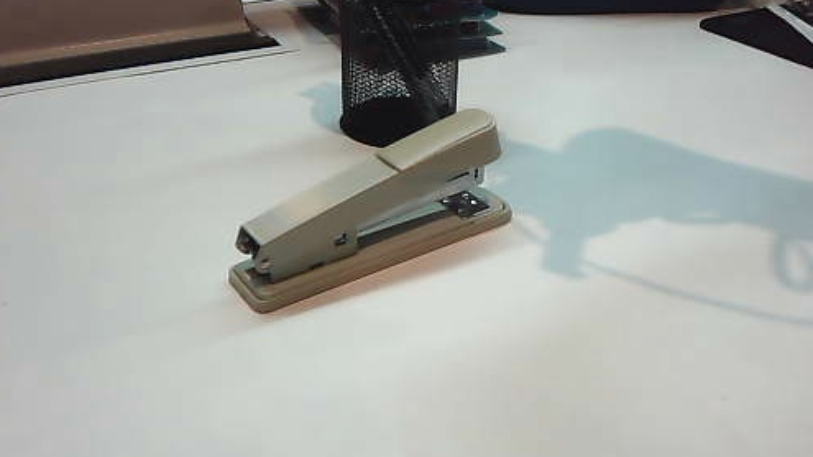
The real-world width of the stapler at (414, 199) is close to 5 cm.
